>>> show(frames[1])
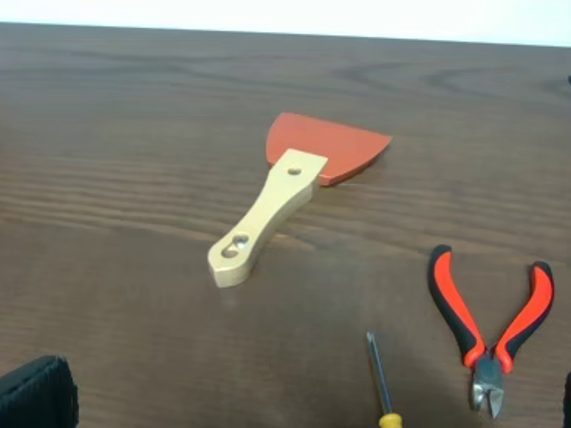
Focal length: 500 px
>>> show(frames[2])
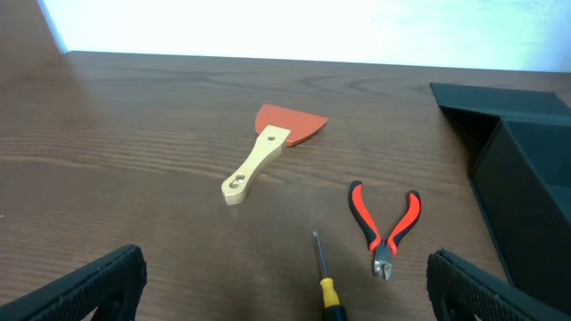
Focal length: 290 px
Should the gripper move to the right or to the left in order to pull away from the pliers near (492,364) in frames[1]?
Left.
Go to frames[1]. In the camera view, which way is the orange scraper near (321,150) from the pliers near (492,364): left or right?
Left.
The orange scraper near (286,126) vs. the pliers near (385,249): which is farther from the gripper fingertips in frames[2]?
The orange scraper.
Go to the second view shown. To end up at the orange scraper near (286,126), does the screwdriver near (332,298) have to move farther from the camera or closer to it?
Farther.
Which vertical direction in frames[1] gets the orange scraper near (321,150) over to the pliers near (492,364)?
Down.
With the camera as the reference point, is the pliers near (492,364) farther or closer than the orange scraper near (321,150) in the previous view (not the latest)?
Closer.
